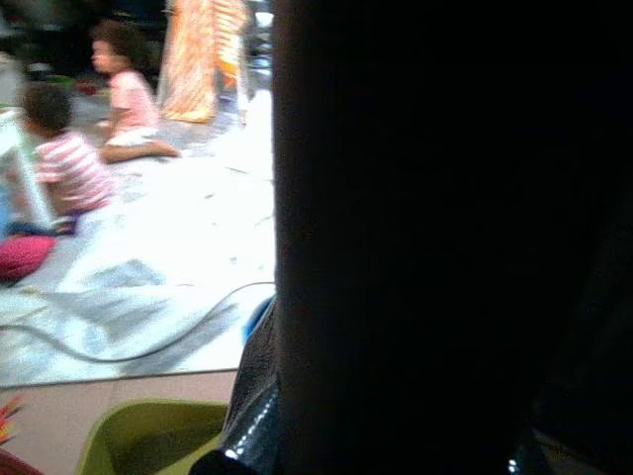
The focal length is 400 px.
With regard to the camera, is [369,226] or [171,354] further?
[171,354]

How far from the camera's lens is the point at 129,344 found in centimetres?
100.4

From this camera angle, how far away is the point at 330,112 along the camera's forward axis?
0.201ft

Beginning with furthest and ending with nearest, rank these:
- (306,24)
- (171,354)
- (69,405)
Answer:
1. (171,354)
2. (69,405)
3. (306,24)

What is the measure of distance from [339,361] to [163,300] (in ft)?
3.83

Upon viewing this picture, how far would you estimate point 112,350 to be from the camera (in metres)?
0.99

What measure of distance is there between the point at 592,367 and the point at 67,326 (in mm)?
1213

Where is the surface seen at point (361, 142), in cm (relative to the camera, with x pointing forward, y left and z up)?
(6.1, -0.7, 1.3)

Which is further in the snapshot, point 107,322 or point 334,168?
point 107,322

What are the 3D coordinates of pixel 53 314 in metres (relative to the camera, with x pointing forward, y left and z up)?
(1.067, 0.690, -0.219)

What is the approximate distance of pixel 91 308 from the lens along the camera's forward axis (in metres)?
1.09

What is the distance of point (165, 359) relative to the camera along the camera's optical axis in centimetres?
97.6

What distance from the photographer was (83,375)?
3.030 ft

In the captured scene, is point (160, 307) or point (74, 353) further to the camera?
point (160, 307)

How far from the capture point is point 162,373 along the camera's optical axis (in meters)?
0.94

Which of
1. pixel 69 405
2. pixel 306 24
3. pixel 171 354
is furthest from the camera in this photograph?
pixel 171 354

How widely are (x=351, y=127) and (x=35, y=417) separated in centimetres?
105.2

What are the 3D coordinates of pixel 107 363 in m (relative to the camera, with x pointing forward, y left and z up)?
(0.956, 0.493, -0.313)

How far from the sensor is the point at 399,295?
0.217ft

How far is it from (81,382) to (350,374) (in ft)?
3.41

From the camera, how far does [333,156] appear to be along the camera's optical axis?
62 millimetres

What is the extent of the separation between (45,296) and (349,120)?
4.305 feet

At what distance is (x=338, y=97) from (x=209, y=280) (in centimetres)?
122.1
